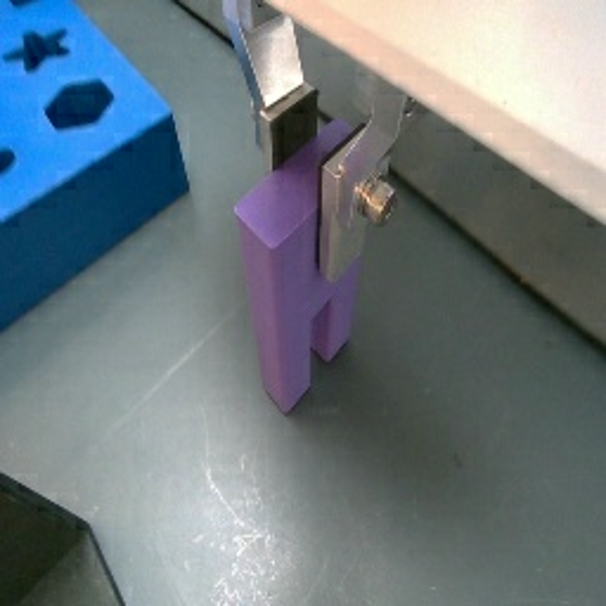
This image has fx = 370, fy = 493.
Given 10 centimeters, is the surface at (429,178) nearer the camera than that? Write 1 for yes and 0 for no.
0

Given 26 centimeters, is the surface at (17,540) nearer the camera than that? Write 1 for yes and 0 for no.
1

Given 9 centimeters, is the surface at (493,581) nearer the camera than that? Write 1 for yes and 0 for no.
0

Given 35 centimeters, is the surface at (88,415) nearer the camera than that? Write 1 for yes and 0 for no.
1

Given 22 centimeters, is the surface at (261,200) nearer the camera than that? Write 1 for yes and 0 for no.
1

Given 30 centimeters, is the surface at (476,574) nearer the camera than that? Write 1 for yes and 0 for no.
1

